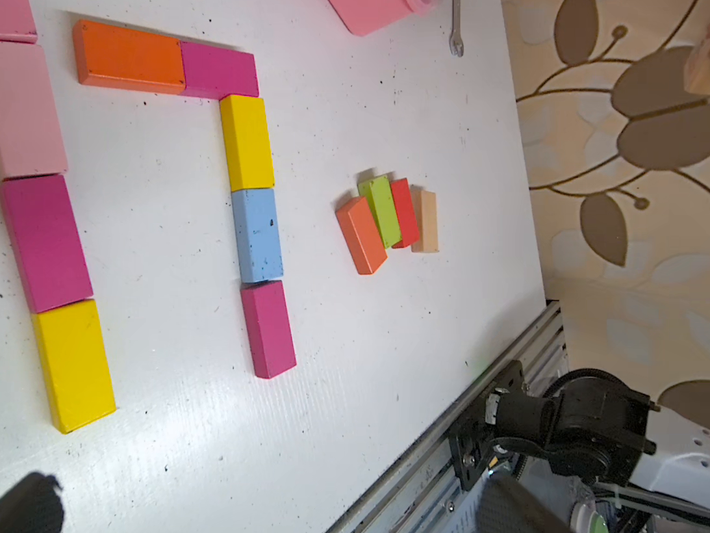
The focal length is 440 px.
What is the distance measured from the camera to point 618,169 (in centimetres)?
72.3

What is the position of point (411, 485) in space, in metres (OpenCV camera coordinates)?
(0.048, 0.196, 0.442)

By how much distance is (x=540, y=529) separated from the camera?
8.5cm

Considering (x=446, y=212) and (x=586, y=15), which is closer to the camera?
(x=446, y=212)

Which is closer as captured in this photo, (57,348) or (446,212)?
(57,348)

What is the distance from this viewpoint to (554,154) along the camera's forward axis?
76.1cm

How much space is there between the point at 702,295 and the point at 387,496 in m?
0.557

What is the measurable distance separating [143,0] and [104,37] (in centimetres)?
4.9

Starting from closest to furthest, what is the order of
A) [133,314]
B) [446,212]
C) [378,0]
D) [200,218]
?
[133,314] → [200,218] → [378,0] → [446,212]

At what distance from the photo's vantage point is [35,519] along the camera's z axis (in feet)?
0.252

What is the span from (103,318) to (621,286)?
29.91 inches

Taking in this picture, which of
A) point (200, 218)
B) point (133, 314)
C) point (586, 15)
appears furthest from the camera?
point (586, 15)

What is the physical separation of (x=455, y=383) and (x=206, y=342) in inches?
13.12

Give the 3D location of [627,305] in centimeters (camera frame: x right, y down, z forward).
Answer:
(40.3, 5.2, 76.3)

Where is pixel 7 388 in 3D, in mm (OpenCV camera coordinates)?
(-168, 56, 184)

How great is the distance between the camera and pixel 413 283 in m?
0.468

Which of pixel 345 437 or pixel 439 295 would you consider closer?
pixel 345 437

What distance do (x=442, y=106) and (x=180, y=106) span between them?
353mm

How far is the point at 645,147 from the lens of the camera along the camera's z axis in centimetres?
69.9

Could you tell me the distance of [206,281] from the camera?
0.275 meters

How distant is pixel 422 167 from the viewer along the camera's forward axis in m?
0.493

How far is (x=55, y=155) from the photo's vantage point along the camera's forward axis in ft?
0.628

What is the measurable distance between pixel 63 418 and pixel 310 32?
0.327 meters
